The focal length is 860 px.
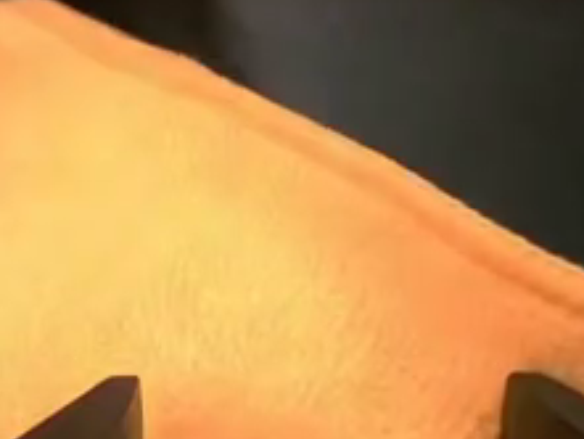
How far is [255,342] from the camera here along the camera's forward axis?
128 millimetres

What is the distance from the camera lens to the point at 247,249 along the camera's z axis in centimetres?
13.7

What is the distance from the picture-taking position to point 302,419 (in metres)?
0.12

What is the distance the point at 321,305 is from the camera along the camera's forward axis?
0.13 meters

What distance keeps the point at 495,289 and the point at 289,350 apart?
3.2 centimetres

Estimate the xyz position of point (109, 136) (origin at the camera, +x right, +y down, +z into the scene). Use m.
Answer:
(-0.033, -0.015, 0.153)

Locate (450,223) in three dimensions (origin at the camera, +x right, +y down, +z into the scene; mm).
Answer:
(24, 1, 134)

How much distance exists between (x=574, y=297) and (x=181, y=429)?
6.0cm

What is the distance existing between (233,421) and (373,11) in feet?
0.27

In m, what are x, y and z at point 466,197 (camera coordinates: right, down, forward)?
(0.027, -0.003, 0.138)

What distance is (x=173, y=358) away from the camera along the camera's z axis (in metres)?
0.13

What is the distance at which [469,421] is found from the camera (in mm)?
119

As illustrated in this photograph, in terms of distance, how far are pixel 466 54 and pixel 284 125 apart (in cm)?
3.5

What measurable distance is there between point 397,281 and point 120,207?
0.162 feet

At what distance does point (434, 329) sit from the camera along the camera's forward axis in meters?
0.13

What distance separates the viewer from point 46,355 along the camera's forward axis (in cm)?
13.5

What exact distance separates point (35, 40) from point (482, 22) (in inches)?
3.28

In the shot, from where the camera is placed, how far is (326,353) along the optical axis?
0.13m
